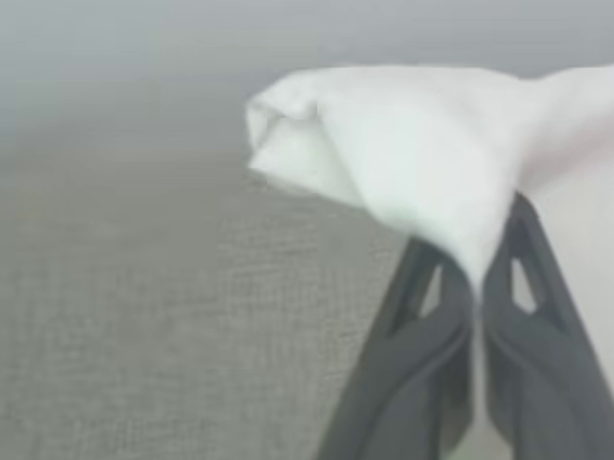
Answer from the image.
<question>Between the surface at [104, 358] and the surface at [85, 382], what's the distance, in centimeters? Just the number.</question>
<answer>1.0</answer>
<question>Depth check: is the surface at [76, 189] in front of the surface at [335, 27] from the camera's point of view? Answer yes or no.</question>
<answer>yes</answer>
<question>Please tell me the depth of the surface at [104, 358] as seen from the camera. Give it in centimeters. Just the number.</question>
<answer>31.8</answer>
<question>So how far away from us is the surface at [222, 154] in this picture, in centimeters? Just the number.</question>
<answer>37.0</answer>
<question>Where along the depth axis is the surface at [7, 223], counting from the camera, in centimeters? Just the number.</question>
<answer>37.2</answer>
<question>what depth is the surface at [51, 0] at
Give it in centimeters. Just the number.</question>
<answer>53.1</answer>
